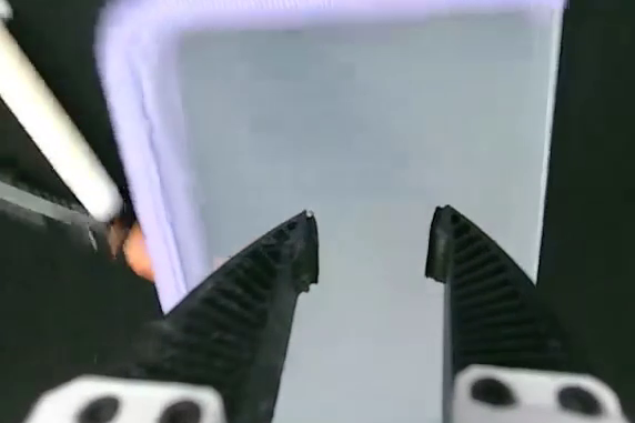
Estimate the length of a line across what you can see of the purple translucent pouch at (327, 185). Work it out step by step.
Actual size ≈ 14.6 cm
Endpoints: (130, 182), (544, 190)
Apparent size = sqrt((544 - 130)^2 + (190 - 182)^2) = 414 px
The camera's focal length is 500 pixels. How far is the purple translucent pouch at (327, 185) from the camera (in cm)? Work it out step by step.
Depth = focal length * actual size / apparent size = 500 * 14.6 / 414 = 17.6 cm
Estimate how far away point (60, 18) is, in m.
0.156
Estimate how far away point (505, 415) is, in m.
0.070
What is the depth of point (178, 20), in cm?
15.7
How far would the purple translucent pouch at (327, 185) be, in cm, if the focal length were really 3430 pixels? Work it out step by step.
Depth = focal length * actual size / apparent size = 3430 * 14.6 / 414 = 121.0 cm
